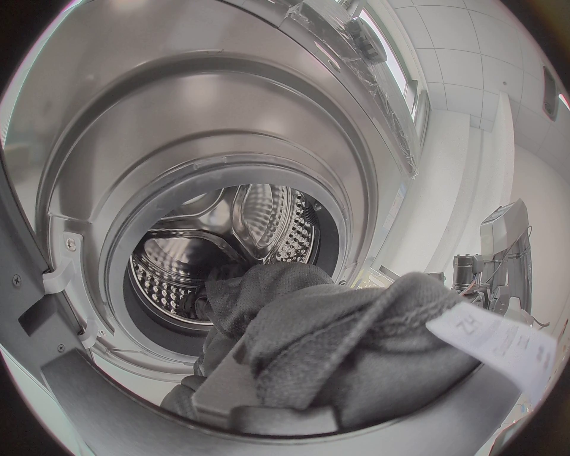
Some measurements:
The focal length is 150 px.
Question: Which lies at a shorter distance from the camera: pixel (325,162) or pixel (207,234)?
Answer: Pixel (325,162).

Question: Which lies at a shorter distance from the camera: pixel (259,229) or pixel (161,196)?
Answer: Pixel (161,196).

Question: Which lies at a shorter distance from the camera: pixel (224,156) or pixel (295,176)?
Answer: Pixel (224,156).

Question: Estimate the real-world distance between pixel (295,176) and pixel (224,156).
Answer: Approximately 6.2 cm.

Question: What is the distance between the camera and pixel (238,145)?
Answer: Approximately 10.1 cm.

